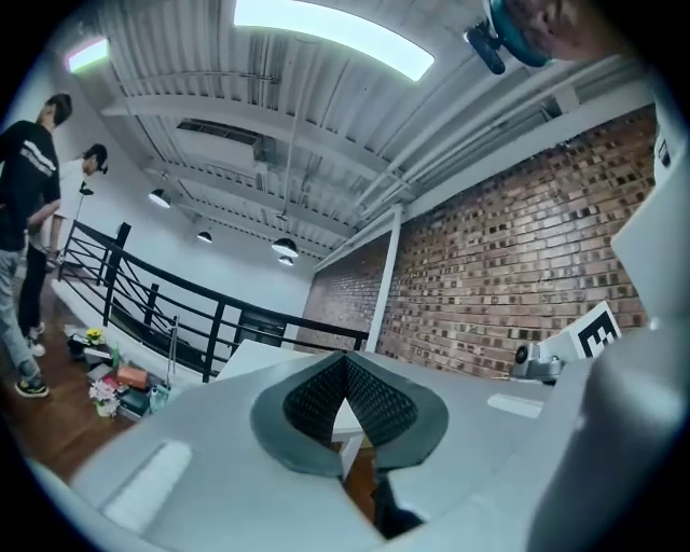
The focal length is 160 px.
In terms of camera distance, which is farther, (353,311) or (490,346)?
(353,311)

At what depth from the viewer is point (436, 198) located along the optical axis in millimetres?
1537

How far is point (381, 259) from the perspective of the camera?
2263 mm

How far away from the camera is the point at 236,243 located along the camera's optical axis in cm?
564.7

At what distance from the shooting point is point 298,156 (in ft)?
6.73

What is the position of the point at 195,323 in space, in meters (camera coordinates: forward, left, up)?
(4.551, 5.420, -1.871)

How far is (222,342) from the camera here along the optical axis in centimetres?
123.1

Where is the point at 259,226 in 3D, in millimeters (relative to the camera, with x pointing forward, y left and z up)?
(4827, 2771, 1485)

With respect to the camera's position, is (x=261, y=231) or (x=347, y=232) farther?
(x=261, y=231)

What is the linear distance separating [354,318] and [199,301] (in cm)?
591.9

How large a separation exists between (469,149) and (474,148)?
60 mm

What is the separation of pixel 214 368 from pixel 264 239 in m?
5.63

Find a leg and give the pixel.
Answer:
(348, 443)

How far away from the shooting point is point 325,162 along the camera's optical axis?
2.08 metres

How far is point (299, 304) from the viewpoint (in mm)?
6319

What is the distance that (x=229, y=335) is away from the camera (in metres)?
5.45

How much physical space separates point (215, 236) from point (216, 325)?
597.3 centimetres

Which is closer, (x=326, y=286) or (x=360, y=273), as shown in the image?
(x=360, y=273)
